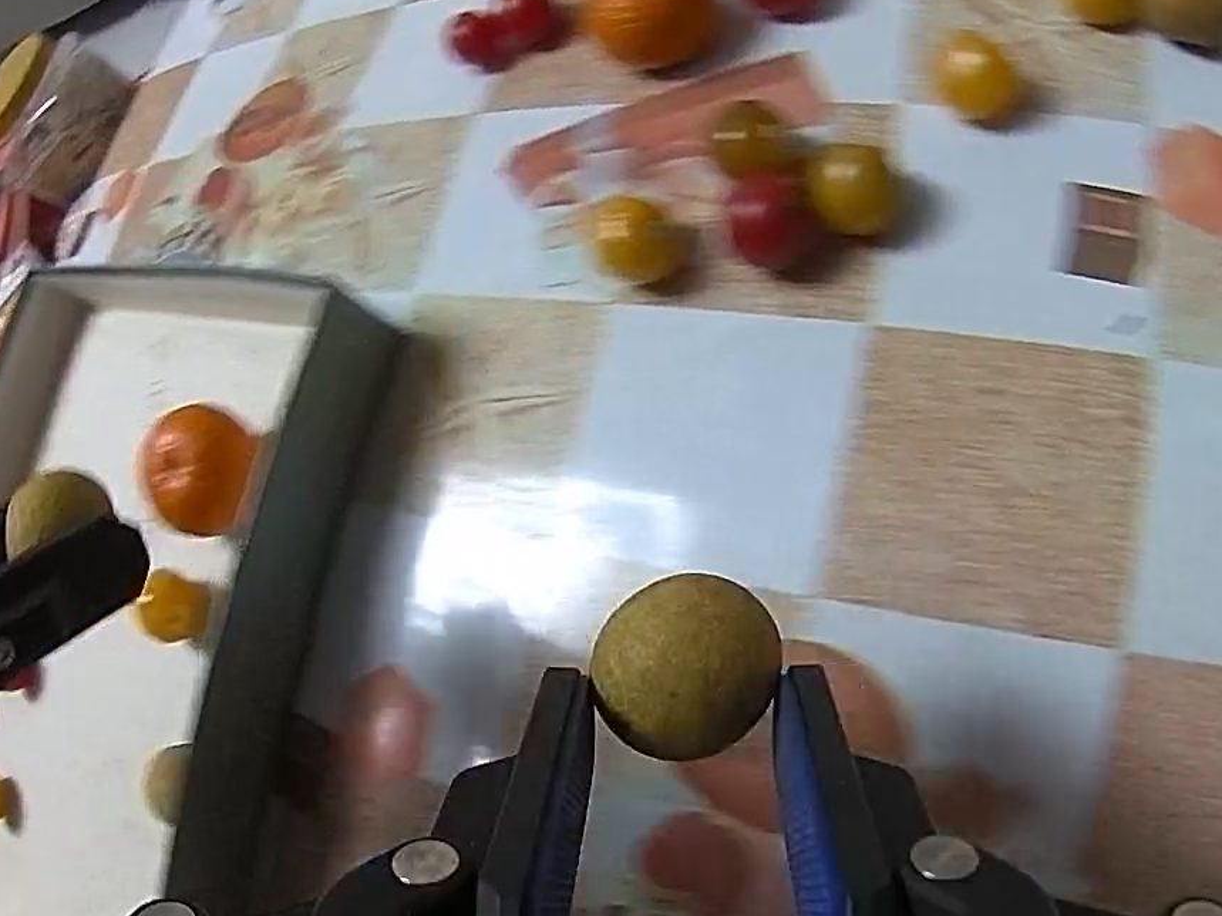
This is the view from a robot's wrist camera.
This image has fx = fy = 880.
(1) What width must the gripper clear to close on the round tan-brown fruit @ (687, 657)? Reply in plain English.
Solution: From the image, the width of the round tan-brown fruit @ (687, 657) is estimated at 2.7 cm.
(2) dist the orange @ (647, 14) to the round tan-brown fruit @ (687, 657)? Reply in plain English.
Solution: The distance separating the orange @ (647, 14) and the round tan-brown fruit @ (687, 657) is roughly 18.1 cm.
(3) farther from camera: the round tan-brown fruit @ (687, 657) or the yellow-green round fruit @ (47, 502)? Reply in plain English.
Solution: Comparing how far the round tan-brown fruit @ (687, 657) and the yellow-green round fruit @ (47, 502) are from the camera, the farther is the yellow-green round fruit.
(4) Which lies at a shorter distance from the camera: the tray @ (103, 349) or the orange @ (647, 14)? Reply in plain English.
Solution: Weighing the tray @ (103, 349) against the orange @ (647, 14) for camera distance, the nearer is the orange.
